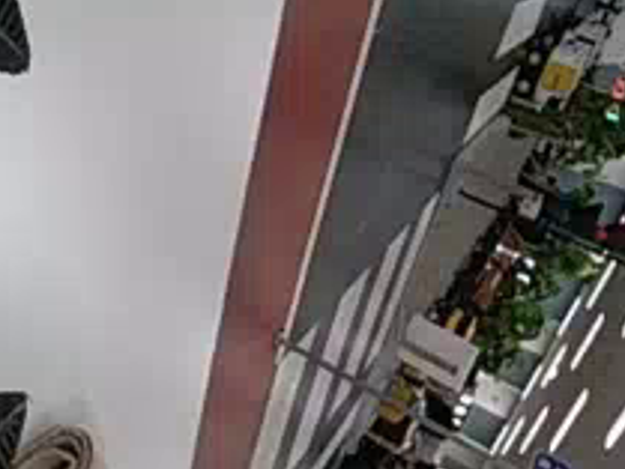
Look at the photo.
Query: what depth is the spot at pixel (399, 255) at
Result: 6.10 m.
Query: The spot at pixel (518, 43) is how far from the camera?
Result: 7.17 m.
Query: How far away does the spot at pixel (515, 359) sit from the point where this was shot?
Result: 11.11 m.
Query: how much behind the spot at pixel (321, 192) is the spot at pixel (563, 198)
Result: 6.20 m.
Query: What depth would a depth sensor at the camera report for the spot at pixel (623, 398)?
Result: 7.34 m.
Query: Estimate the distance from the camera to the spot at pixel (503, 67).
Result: 6.95 m.
